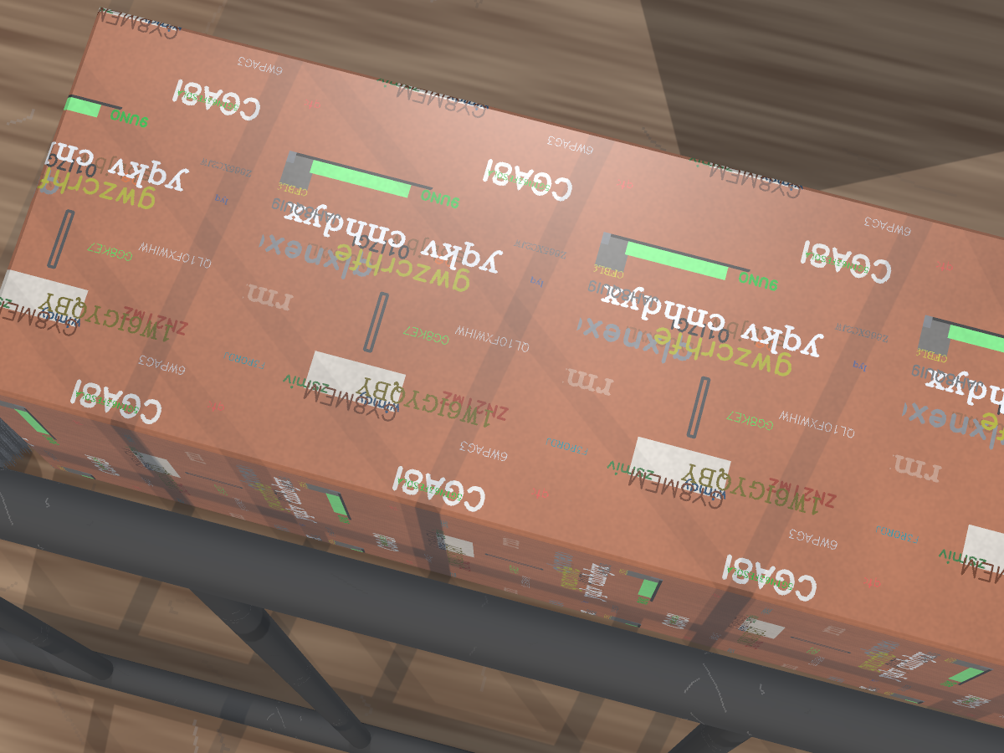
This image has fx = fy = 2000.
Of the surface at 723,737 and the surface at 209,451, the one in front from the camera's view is the surface at 723,737.
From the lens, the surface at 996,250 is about 33.4cm away.
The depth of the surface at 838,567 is 32.0cm.
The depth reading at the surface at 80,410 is 32.7cm.
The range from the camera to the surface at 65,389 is 32.8cm.
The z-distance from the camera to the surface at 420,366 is 32.9cm.
